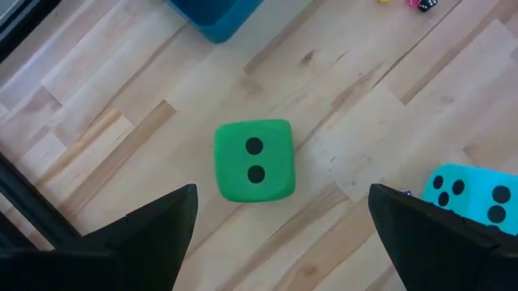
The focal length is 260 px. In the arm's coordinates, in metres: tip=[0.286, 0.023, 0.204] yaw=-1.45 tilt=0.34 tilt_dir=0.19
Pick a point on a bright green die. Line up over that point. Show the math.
Bright green die: pixel (253, 160)
Going straight down, the gripper lands at: (276, 166)
Error right in the picture ≈ -0.021 m
Error up in the picture ≈ 0.006 m
Picture right, in the arm's axes = (cos(yaw), sin(yaw)) = (cos(-1.45), sin(-1.45)) = (0.121, -0.993)
Picture up, in the arm's axes = (-sin(yaw), cos(yaw)) = (0.993, 0.121)
Move = error right × picture right + error up × picture up = -0.021 × (0.121, -0.993) + 0.006 × (0.993, 0.121) = (0.003, 0.022) m
New position = tip + move = (0.286, 0.023) + (0.003, 0.022) = (0.289, 0.045) m
Length of the move = √(0.003² + 0.022²) = 0.022 m
Already lined up (within 0.02 m)? 0.022 ≥ 0.02, so no
